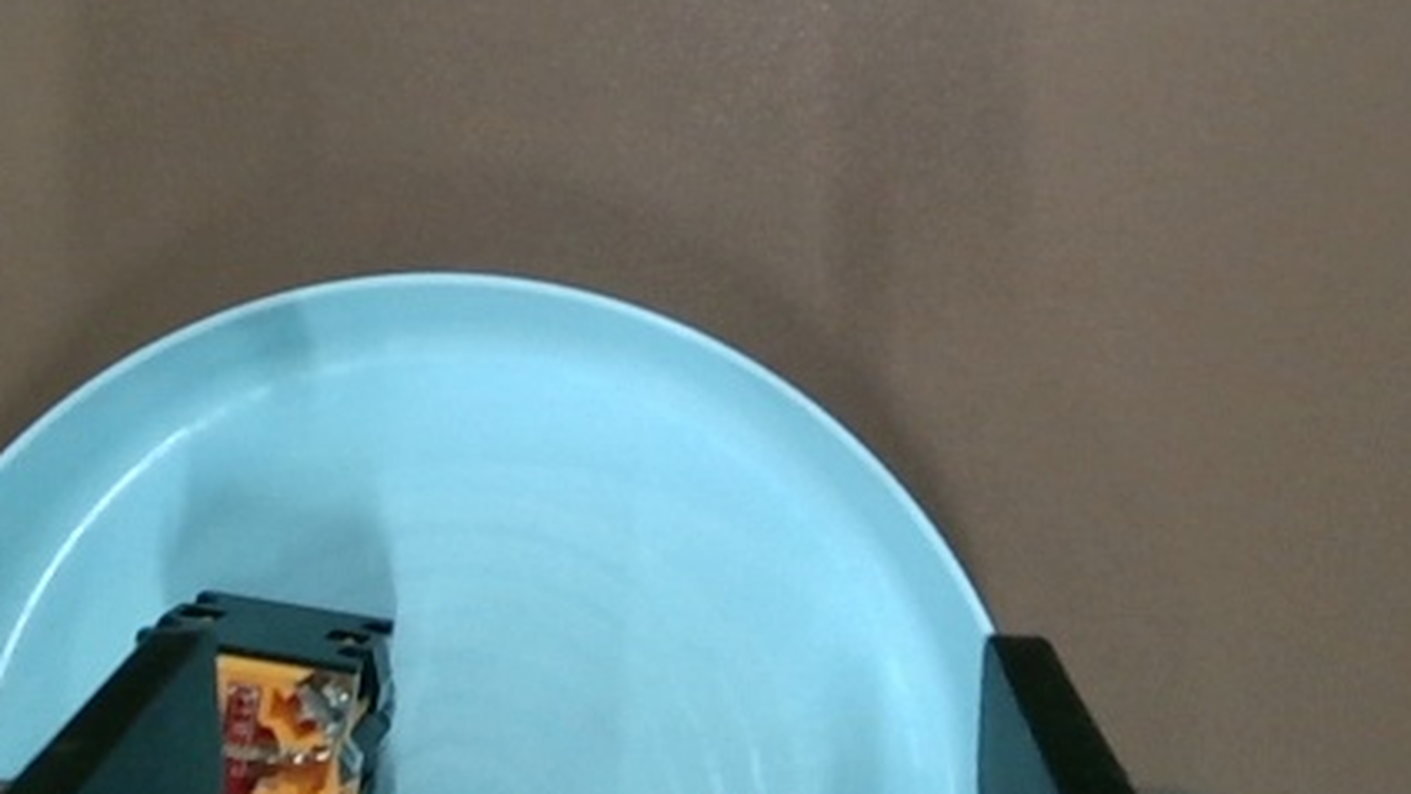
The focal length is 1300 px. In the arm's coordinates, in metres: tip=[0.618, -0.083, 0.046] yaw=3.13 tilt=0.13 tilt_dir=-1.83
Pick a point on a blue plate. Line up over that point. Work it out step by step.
Blue plate: pixel (602, 538)
Spot straight below the gripper: (609, 615)
Error right in the image ~ -0.001 m
Error up in the image ~ 0.013 m
Image right, in the arm's axes = (cos(yaw), sin(yaw)) = (cos(3.13), sin(3.13)) = (-1.000, 0.012)
Image up, in the arm's axes = (-sin(yaw), cos(yaw)) = (-0.012, -1.000)
Move = error right * image right + error up * image up = -0.001 * (-1.000, 0.012) + 0.013 * (-0.012, -1.000) = (0.001, -0.013) m
New position = tip + move = (0.618, -0.083) + (0.001, -0.013) = (0.619, -0.096) m
Distance to move = sqrt(0.001**2 + (-0.013)**2) = 0.013 m
Already lined up (within 0.02 m)? 0.013 < 0.02, so yes
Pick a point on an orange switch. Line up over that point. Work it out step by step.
Orange switch: pixel (288, 738)
Spot straight below the gripper: (609, 615)
Error right in the image ~ -0.046 m
Error up in the image ~ -0.011 m
Image right, in the arm's axes = (cos(yaw), sin(yaw)) = (cos(3.13), sin(3.13)) = (-1.000, 0.012)
Image up, in the arm's axes = (-sin(yaw), cos(yaw)) = (-0.012, -1.000)
Move = error right * image right + error up * image up = -0.046 * (-1.000, 0.012) + (-0.011) * (-0.012, -1.000) = (0.046, 0.010) m
New position = tip + move = (0.618, -0.083) + (0.046, 0.010) = (0.664, -0.073) m
Distance to move = sqrt(0.046**2 + 0.010**2) = 0.047 m
Already lined up (within 0.02 m)? 0.047 >= 0.02, so no
